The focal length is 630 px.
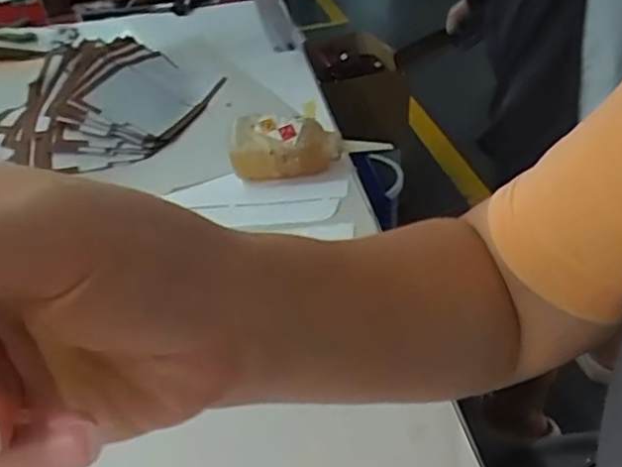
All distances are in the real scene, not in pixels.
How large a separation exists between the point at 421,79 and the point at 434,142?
75.1 centimetres

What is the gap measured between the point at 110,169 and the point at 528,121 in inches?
20.65

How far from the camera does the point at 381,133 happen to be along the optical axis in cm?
171.8

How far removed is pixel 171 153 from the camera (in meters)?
0.810

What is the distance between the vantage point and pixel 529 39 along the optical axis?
71.6cm

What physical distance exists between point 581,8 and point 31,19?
101.7cm

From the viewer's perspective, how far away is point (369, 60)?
2.002 meters

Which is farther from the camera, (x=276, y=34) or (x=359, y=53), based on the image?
(x=359, y=53)

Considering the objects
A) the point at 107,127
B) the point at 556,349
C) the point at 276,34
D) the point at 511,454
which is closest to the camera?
the point at 556,349

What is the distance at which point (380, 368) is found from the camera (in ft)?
0.751

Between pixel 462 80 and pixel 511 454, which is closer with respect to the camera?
pixel 511 454

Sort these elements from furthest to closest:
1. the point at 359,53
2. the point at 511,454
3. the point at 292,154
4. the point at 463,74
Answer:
the point at 359,53
the point at 463,74
the point at 292,154
the point at 511,454

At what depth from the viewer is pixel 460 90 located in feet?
3.790

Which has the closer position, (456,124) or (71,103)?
(71,103)

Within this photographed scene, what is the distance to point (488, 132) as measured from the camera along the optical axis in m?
0.851

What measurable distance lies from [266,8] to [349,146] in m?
0.386

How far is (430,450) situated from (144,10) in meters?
1.182

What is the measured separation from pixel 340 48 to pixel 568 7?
1293 millimetres

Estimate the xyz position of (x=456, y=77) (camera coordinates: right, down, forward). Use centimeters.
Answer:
(26.6, -28.5, 114.7)

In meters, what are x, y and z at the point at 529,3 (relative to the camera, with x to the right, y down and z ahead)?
(0.241, -0.253, 0.690)

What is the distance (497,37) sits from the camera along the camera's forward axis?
79.7 cm

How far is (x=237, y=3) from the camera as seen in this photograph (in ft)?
4.340

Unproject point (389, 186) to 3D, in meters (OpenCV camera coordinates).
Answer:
(0.204, -0.120, 1.619)
